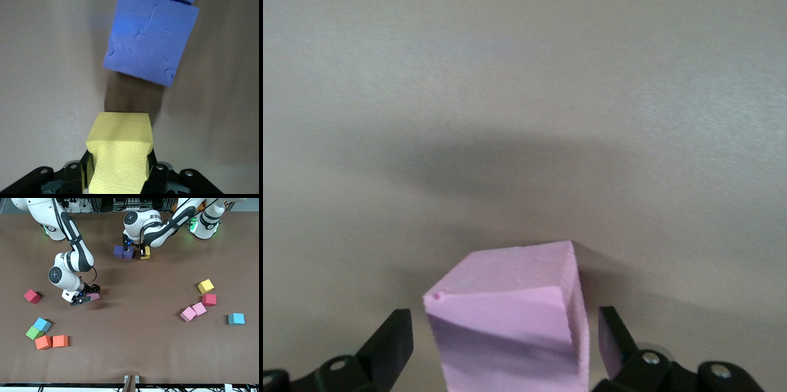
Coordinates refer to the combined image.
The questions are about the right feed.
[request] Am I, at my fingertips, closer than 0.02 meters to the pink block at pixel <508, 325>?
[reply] No
